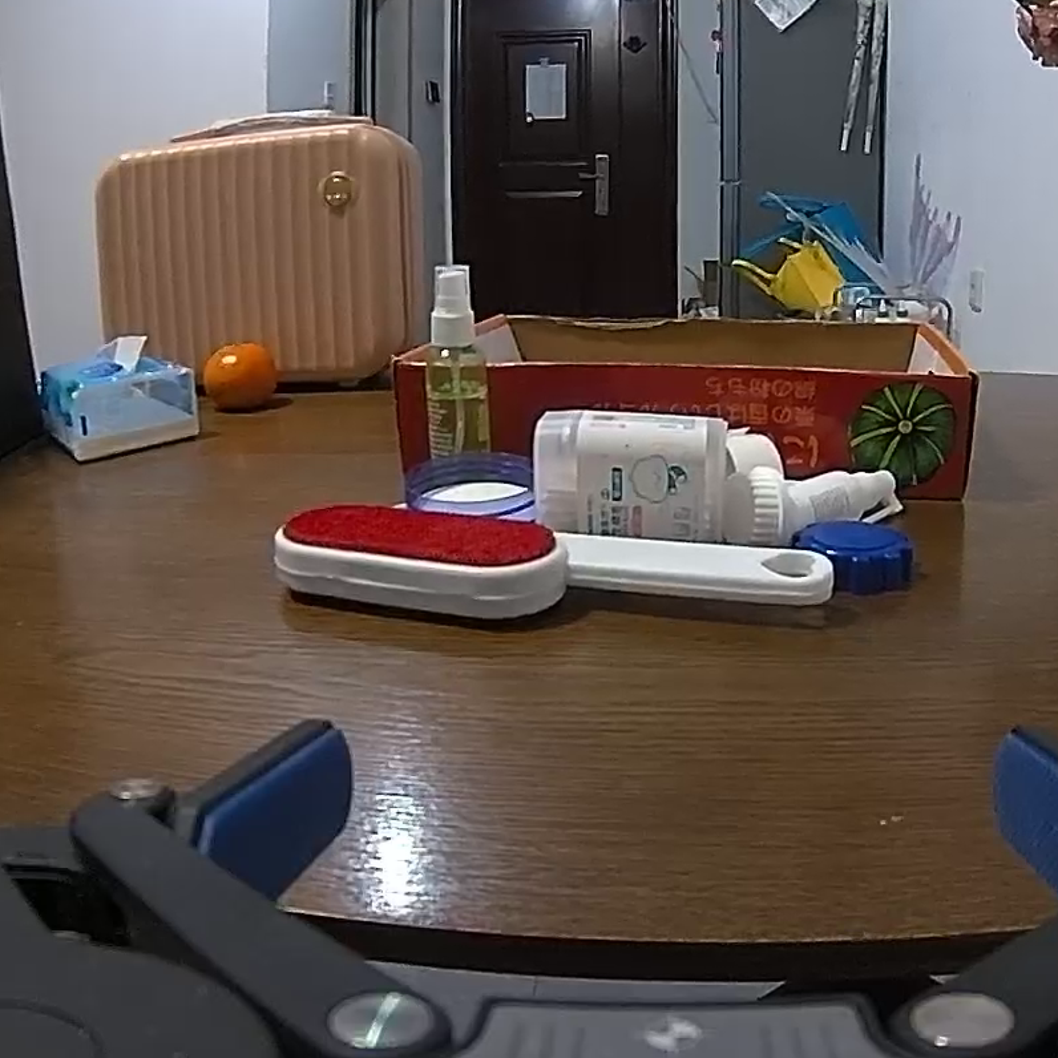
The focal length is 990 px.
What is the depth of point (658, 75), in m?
4.684
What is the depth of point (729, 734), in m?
0.298
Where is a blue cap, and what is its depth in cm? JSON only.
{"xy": [869, 556], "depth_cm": 40.0}
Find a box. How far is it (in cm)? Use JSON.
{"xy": [840, 394], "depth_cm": 51.2}
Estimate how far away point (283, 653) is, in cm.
34.5
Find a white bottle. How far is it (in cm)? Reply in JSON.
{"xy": [647, 477], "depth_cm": 41.3}
